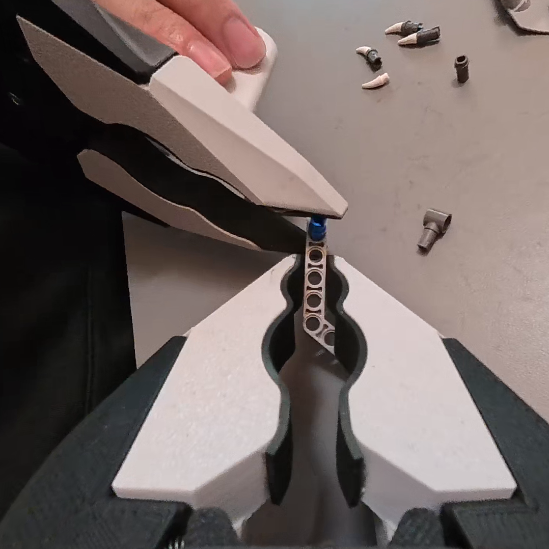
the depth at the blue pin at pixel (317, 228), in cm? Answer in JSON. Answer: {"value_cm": 13.7}
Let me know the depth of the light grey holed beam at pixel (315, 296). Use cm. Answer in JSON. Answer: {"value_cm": 13.7}
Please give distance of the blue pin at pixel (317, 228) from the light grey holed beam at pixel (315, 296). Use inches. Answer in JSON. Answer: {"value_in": 0.9}
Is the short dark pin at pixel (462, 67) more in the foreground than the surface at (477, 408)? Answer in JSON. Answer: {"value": false}
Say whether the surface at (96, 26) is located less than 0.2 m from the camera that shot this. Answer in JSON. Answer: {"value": true}
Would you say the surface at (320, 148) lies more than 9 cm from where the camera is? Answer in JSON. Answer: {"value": true}
